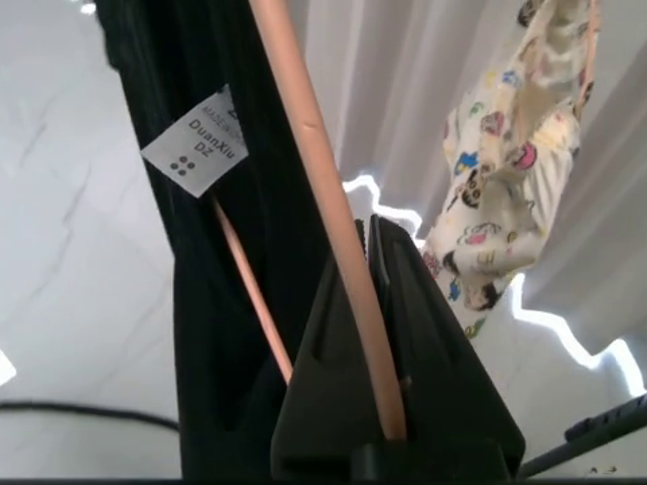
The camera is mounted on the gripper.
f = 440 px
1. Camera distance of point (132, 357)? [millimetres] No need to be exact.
1107
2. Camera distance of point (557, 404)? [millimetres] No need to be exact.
1125
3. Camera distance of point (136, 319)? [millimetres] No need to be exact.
1158
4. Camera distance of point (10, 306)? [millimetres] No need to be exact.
1146
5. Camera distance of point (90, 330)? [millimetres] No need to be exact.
1128
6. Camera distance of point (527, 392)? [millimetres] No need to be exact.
1144
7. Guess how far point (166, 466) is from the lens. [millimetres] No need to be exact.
983
